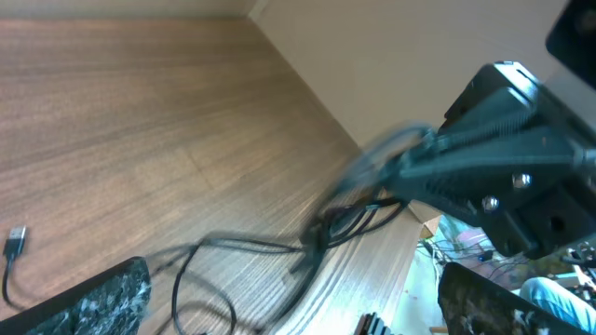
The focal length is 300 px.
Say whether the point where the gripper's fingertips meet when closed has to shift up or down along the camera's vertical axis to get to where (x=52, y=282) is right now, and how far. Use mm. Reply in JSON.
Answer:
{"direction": "down", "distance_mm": 89}

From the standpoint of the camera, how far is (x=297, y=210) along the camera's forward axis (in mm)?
594

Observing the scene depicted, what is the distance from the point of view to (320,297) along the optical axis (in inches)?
20.47

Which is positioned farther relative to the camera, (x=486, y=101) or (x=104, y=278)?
(x=486, y=101)

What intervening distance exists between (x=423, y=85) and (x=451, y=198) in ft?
2.117

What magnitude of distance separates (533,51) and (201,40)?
705mm

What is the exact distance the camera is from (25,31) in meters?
0.451

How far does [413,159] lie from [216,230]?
387 mm

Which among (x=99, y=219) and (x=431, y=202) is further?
(x=99, y=219)

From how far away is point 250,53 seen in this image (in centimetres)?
78.5

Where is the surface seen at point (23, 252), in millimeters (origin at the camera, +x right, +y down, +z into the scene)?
(-294, 90, 320)

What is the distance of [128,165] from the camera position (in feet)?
1.434

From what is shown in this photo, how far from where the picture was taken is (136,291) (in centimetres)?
8.8

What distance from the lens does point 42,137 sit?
15.31 inches

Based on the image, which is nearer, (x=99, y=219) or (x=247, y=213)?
(x=99, y=219)

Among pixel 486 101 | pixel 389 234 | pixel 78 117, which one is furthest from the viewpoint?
pixel 389 234

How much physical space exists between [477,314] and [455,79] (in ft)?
2.377

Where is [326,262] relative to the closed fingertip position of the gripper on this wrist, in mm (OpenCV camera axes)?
(53, 145, 474)

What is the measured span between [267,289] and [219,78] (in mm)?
450

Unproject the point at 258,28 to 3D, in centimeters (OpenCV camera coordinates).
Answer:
(-11.8, -41.2, 88.4)

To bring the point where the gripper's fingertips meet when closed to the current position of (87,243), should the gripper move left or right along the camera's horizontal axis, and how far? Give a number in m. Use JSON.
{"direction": "left", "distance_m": 0.252}

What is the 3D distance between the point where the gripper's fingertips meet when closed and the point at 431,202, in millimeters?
96

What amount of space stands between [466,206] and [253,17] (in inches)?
34.80

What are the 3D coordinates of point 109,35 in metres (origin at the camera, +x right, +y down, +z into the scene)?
(-0.343, -0.240, 0.541)

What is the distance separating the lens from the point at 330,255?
584mm

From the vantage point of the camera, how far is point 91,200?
385mm

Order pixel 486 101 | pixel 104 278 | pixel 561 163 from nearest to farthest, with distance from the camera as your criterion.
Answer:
pixel 104 278 < pixel 561 163 < pixel 486 101
